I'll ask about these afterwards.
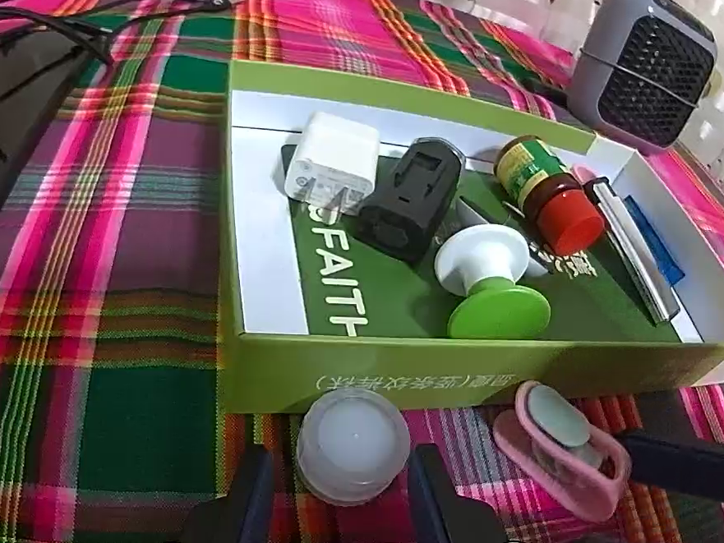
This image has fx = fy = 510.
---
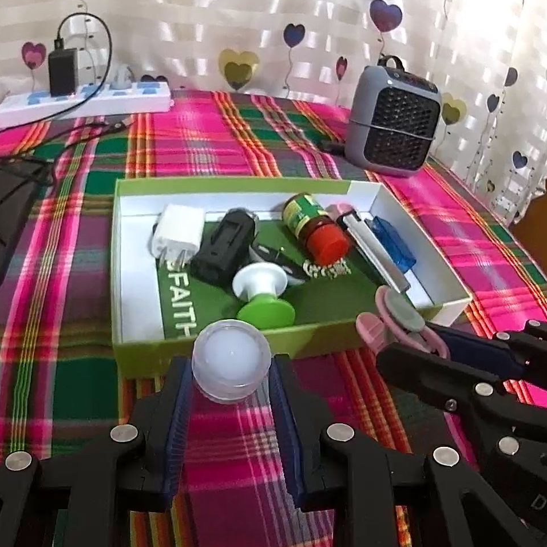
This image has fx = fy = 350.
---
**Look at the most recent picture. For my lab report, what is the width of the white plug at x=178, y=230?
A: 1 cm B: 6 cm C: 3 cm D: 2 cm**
C

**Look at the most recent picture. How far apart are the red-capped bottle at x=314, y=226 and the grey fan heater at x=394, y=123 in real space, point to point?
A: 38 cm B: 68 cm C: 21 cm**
C

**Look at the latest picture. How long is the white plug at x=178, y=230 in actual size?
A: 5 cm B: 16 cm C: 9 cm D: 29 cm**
A

